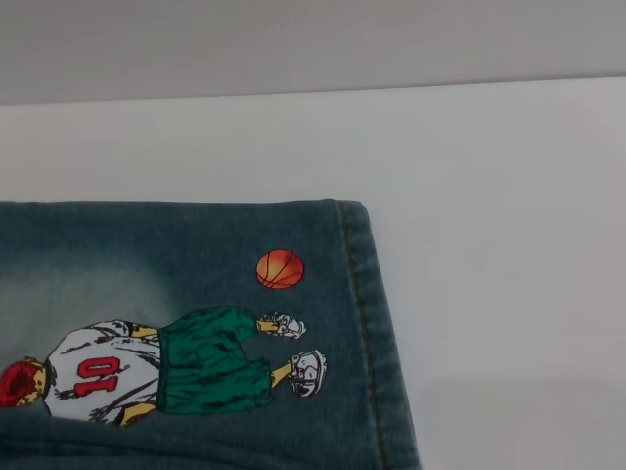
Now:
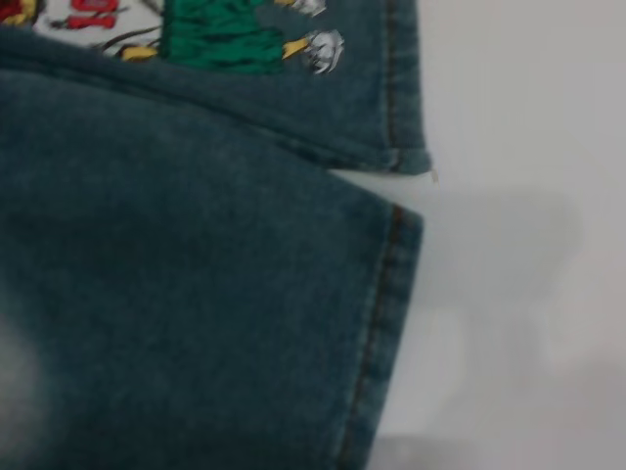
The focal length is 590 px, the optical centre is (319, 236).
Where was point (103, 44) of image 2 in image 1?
[105, 408]
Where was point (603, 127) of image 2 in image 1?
[596, 401]
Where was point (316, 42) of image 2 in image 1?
[301, 365]
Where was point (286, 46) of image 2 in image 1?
[273, 374]
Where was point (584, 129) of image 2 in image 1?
[577, 407]
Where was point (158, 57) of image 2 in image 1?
[156, 411]
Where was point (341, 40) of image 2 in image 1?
[323, 359]
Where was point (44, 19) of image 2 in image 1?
[53, 392]
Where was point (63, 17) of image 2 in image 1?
[70, 386]
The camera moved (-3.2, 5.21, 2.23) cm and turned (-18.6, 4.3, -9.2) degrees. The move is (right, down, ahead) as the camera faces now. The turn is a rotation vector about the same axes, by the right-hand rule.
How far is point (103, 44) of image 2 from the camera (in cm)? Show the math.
Same point in image 1: (105, 408)
Lens distortion: small
Corrected for the turn = (105, 408) rotated by (18.6, -4.3, 9.2) degrees = (51, 175)
Disparity in y = 175 - 44 = 131 px
Pixels from centre = 175 - 236 = -61 px
Depth = (focal length * move down - pixels from centre * move ahead) / disparity = (590 * 5.21 - (-61) * 2.23) / 131 = (3073.9 - (-136.03)) / 131 = 3209.93 / 131 = 24.5 cm
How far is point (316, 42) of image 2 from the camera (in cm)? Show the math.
Same point in image 1: (301, 365)
Lens distortion: small
Corrected for the turn = (301, 365) rotated by (18.6, -4.3, 9.2) degrees = (252, 164)
Disparity in y = 164 - 42 = 122 px
Pixels from centre = 164 - 236 = -72 px
Depth = (focal length * move down - pixels from centre * move ahead) / disparity = (590 * 5.21 - (-72) * 2.23) / 122 = (3073.9 - (-160.56)) / 122 = 3234.46 / 122 = 26.5 cm
